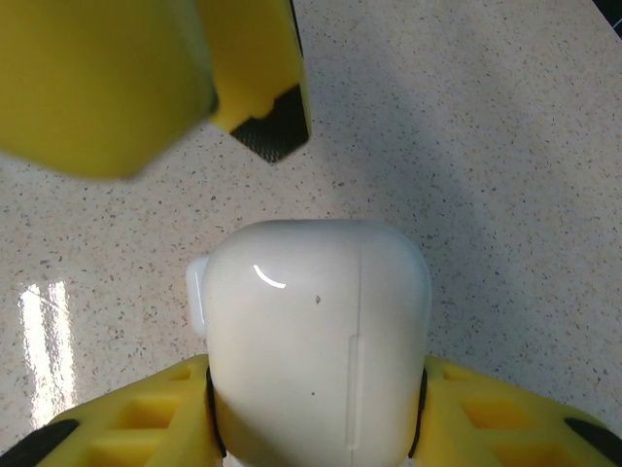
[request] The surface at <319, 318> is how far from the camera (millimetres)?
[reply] 64 millimetres
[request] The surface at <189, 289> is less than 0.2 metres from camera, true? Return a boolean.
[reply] false
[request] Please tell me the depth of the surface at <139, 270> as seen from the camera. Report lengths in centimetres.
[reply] 26.9 centimetres
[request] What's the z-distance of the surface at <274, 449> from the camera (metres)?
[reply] 0.069 metres
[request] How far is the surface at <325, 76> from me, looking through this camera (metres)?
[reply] 0.361 metres
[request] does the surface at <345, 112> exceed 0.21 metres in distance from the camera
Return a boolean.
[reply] true
